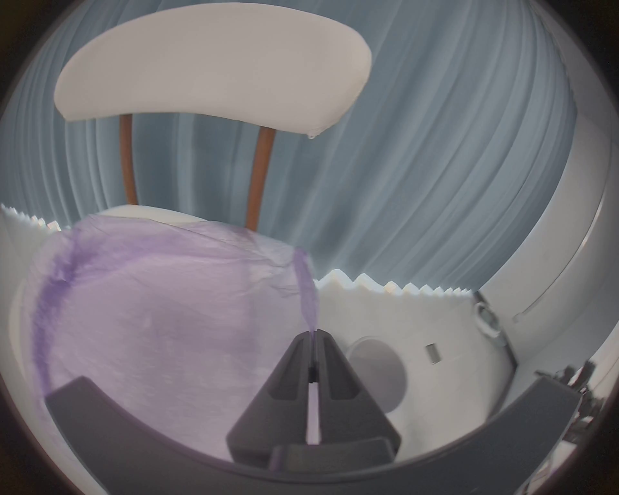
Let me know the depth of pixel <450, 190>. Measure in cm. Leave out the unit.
56.5

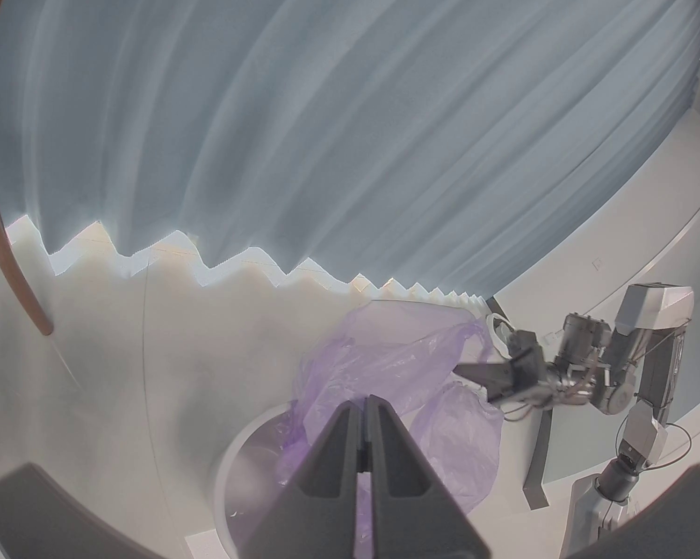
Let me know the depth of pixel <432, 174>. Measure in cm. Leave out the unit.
55.2

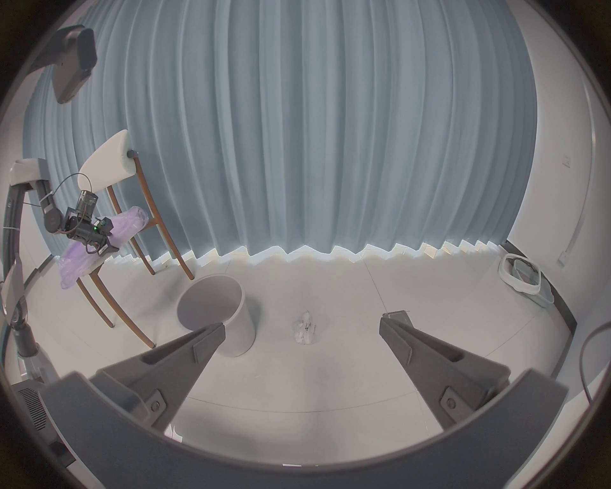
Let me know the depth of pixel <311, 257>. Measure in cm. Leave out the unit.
91.9

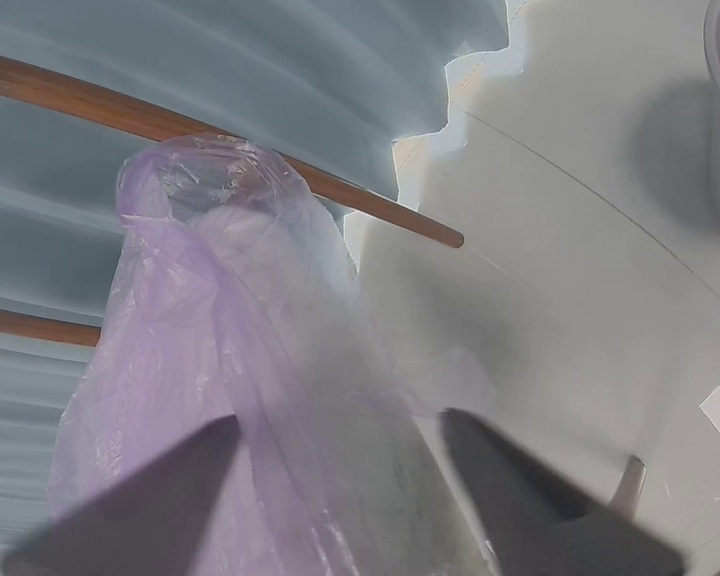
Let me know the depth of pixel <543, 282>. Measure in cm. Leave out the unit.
42.4

